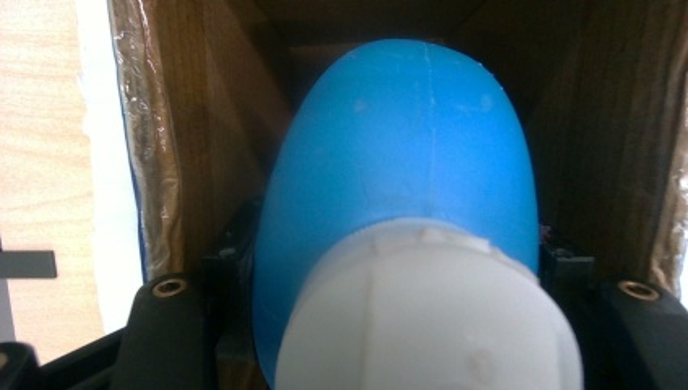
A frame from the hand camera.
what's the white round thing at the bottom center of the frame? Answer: It's the white plastic cap of a bottle.
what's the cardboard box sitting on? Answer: a light wood-look surface
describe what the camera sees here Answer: A gripper's black fingers are on either side of a blue plastic bottle with a white cap, over an open cardboard box.
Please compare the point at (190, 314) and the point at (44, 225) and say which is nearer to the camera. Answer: point at (190, 314)
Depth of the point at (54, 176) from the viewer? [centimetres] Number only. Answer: 24.5
